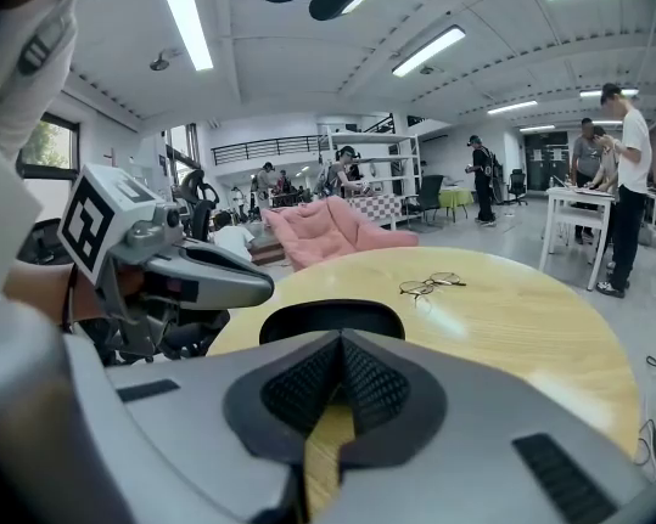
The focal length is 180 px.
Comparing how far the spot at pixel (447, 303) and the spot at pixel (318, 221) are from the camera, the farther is the spot at pixel (318, 221).
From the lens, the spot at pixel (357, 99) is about 2.8m away.
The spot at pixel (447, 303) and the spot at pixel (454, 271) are 0.1m apart.
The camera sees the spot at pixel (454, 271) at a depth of 0.3m.
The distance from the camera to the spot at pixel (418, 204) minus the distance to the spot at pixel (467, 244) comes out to 0.7m.
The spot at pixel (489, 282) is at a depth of 0.3m.
